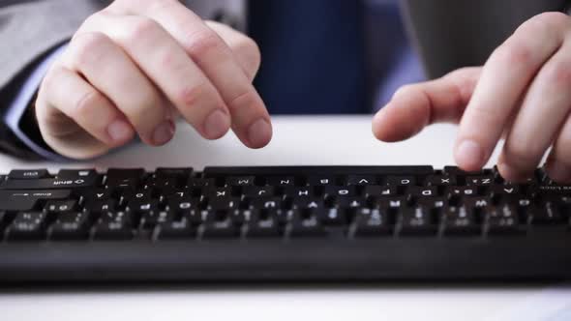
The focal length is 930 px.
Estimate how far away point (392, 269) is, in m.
0.376
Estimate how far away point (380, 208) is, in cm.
39.7
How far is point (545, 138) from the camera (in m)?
0.428
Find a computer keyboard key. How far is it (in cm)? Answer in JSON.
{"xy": [175, 230], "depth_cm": 38.9}
